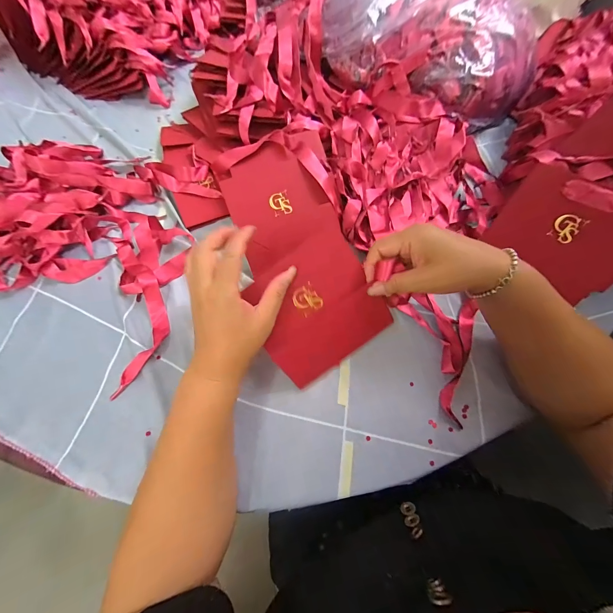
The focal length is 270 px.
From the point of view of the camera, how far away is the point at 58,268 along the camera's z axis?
0.39 m

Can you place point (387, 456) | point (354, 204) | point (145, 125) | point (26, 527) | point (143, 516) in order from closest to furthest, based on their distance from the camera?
1. point (143, 516)
2. point (387, 456)
3. point (354, 204)
4. point (145, 125)
5. point (26, 527)

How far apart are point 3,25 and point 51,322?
63.9cm

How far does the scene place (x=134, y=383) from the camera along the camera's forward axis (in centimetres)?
32.8

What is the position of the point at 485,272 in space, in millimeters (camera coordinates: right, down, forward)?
(168, -32, 254)

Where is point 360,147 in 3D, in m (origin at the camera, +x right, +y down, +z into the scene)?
(0.079, -0.231, 0.392)

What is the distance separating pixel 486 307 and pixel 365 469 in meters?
0.23

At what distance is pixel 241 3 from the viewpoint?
1.967 feet

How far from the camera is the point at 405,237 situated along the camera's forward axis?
25.9cm

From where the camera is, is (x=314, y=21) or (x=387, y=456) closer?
(x=387, y=456)

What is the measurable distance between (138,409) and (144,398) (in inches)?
0.53

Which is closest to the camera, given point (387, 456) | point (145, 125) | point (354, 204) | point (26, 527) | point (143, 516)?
point (143, 516)

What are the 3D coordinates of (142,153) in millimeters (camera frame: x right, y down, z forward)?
(-288, -268, 475)

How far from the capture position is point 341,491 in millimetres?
288

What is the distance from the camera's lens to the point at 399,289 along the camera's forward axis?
27.8cm

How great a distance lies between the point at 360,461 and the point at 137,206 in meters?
0.49

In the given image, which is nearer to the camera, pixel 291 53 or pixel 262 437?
pixel 262 437

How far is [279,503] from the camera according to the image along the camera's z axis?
28.2 cm

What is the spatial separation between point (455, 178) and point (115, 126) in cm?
60.6

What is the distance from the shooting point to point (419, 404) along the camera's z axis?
1.060 feet

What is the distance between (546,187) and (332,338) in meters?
0.32

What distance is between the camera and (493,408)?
0.31m

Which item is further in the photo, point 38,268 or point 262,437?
point 38,268
